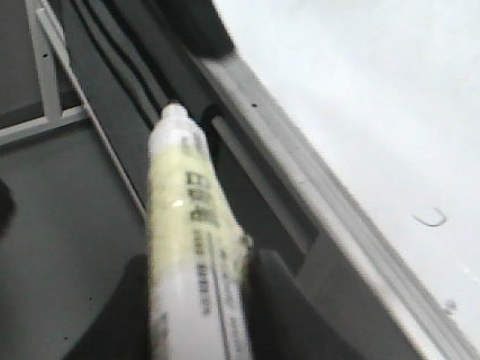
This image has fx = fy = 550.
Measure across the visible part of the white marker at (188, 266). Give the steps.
True size ≈ 1.7 cm
Edge pixels: (151, 269), (243, 264)
Size in pixels = √((243 - 151)² + (269 - 264)²) = 92 px
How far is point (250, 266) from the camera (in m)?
0.103
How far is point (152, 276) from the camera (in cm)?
9.7
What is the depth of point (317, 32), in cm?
29.6
